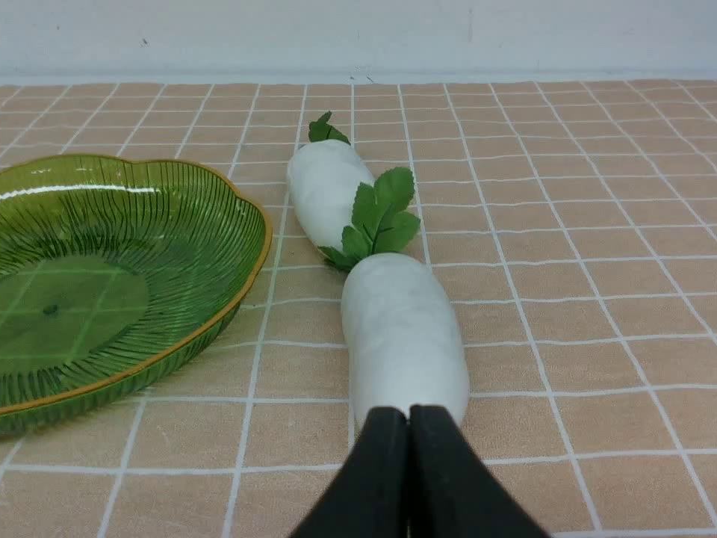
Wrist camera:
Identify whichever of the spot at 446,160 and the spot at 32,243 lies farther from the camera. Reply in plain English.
Measured from the camera, the farther of the spot at 446,160 and the spot at 32,243 is the spot at 446,160.
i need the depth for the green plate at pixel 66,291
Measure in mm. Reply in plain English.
The range from the camera to the green plate at pixel 66,291 is 396 millimeters.
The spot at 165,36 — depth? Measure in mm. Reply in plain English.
The photo places the spot at 165,36 at a depth of 707 millimeters.
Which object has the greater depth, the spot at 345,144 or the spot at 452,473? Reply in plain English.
From the camera's viewpoint, the farther of the spot at 345,144 and the spot at 452,473 is the spot at 345,144.
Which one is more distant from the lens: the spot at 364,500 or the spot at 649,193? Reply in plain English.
In terms of distance to the camera, between the spot at 364,500 and the spot at 649,193 the larger belongs to the spot at 649,193.
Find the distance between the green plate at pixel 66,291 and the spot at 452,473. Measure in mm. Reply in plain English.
The Euclidean distance from the green plate at pixel 66,291 to the spot at 452,473 measures 355 millimeters.
